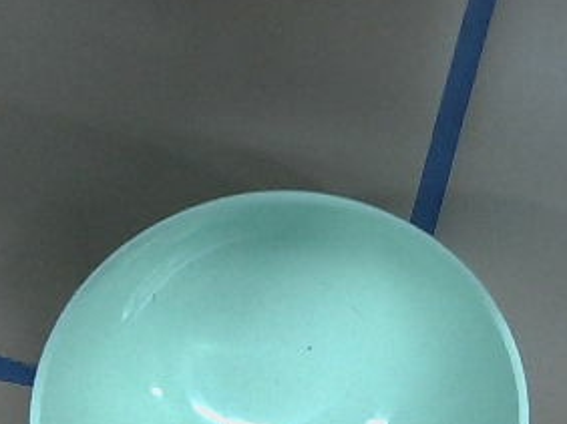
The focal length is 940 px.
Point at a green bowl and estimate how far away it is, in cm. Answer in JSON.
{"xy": [284, 418], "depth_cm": 34.2}
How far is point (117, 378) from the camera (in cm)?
31.8
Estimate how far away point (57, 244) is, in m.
0.342
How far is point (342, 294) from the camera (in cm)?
33.4
